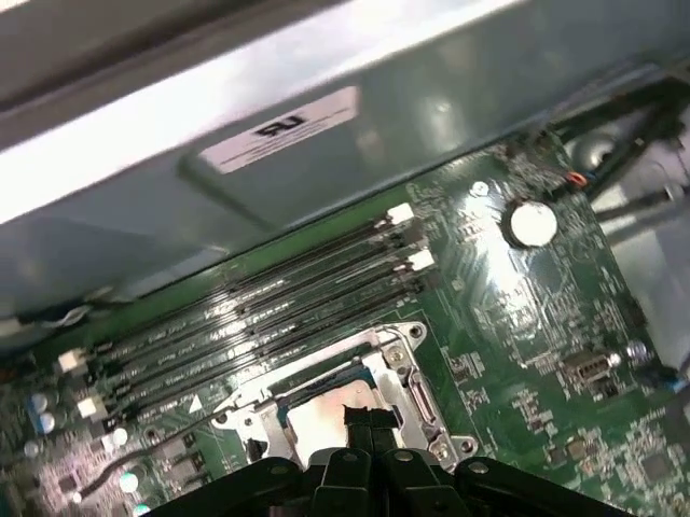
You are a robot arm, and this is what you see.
Is the spot at (500, 376) set back farther from the camera than the spot at (95, 227)? Write 1 for yes and 0 for no.

1

i need the depth for the spot at (24, 433)
(in inches) Digits only.

7.5

So how far away from us is the spot at (555, 198) in this picture? (in inches) Digits only.

7.5

